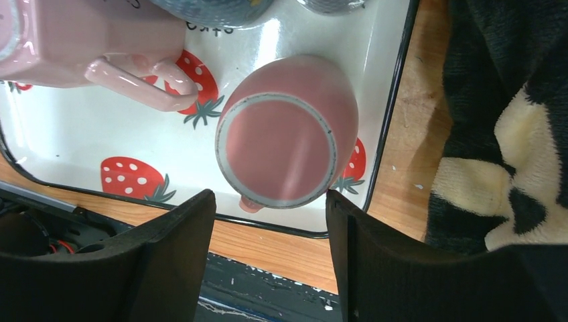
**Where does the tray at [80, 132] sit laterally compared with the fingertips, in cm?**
left 18.6

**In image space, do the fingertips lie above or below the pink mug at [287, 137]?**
below

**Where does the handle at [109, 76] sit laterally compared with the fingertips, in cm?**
left 9.0

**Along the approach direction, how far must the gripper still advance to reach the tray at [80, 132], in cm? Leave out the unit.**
11.3

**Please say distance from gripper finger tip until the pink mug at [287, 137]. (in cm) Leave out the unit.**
3.8

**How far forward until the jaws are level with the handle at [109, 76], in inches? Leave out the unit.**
2.2

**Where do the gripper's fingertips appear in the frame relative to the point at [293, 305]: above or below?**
above

